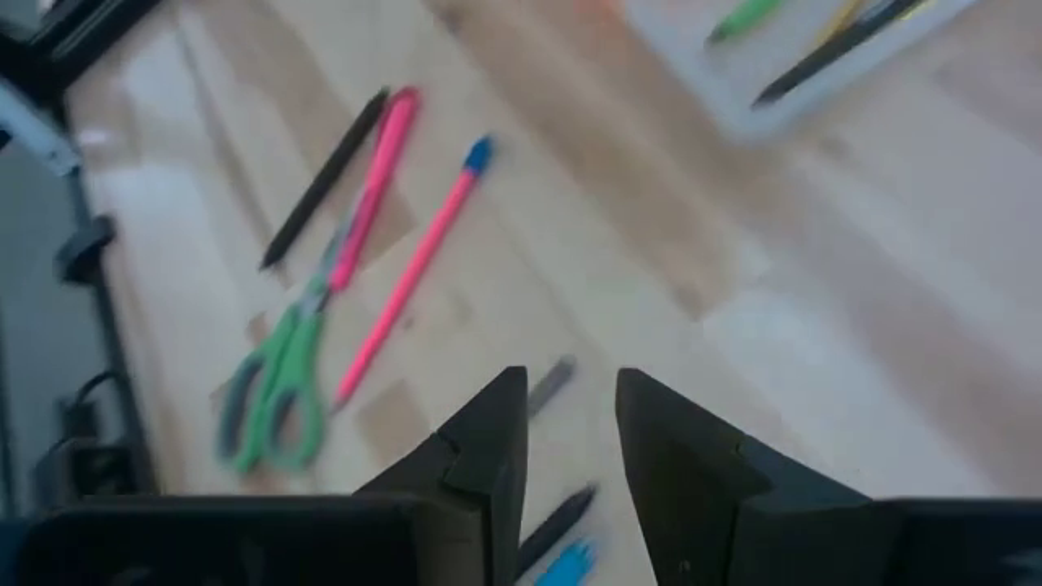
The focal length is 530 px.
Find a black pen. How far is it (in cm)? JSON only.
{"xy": [367, 119], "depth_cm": 35.4}
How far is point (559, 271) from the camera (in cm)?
28.0
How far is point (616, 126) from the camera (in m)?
0.293
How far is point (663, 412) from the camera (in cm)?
8.3
